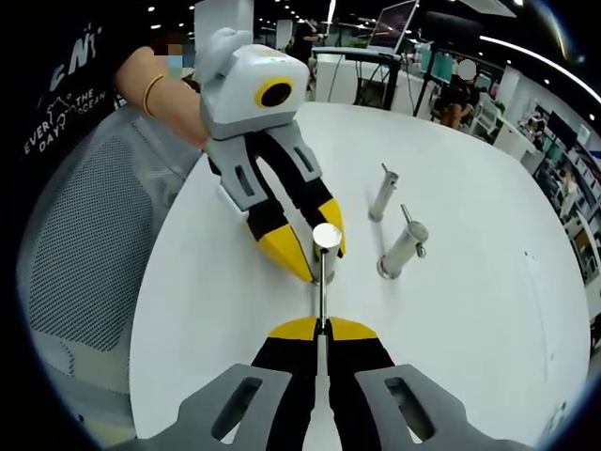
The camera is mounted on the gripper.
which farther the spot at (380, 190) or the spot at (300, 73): the spot at (380, 190)
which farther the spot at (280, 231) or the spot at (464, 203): the spot at (464, 203)
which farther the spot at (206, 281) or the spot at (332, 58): the spot at (332, 58)
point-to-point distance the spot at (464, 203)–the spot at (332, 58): 2115 millimetres
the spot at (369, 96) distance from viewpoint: 1742 millimetres
